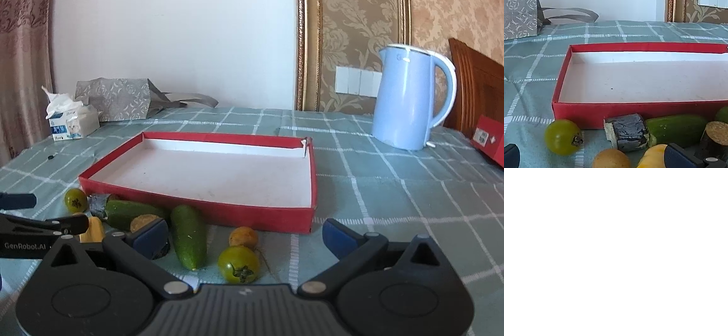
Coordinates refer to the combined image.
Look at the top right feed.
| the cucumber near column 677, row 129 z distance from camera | 7.5 inches |
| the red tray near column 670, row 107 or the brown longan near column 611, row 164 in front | the brown longan |
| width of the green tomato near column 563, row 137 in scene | 1.4 inches |
